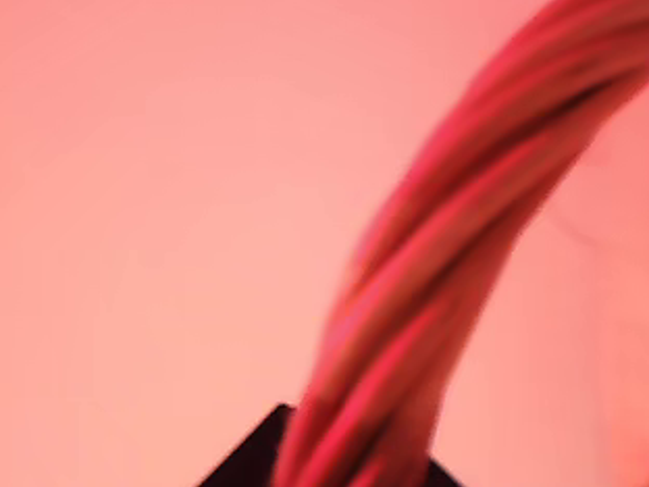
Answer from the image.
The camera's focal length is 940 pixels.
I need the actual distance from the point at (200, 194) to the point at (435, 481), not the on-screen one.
21 inches
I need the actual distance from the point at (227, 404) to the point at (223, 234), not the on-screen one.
4 inches
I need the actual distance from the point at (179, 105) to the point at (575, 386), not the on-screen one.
13 inches
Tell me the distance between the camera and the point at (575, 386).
25 inches
